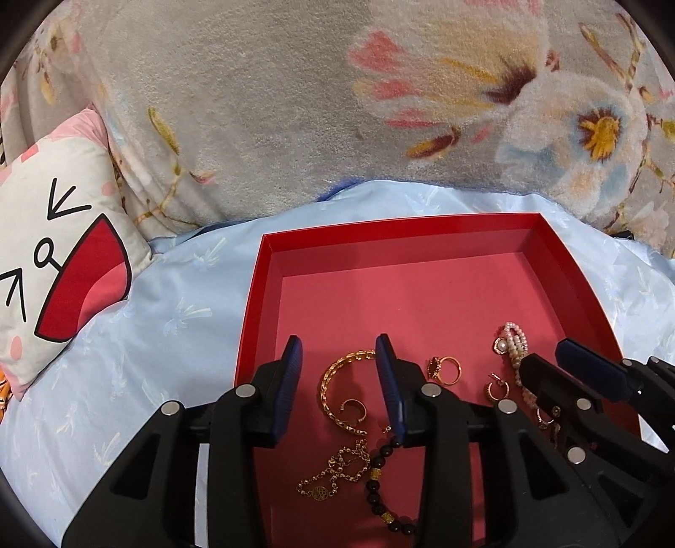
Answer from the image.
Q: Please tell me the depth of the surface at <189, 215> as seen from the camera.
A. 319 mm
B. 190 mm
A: A.
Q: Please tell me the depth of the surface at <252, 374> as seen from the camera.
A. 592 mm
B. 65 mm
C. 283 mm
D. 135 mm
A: D.
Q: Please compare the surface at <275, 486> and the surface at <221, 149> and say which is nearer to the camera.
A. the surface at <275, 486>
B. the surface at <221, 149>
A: A.
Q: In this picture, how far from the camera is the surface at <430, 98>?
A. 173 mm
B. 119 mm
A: A.
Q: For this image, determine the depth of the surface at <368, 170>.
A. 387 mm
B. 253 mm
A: B.
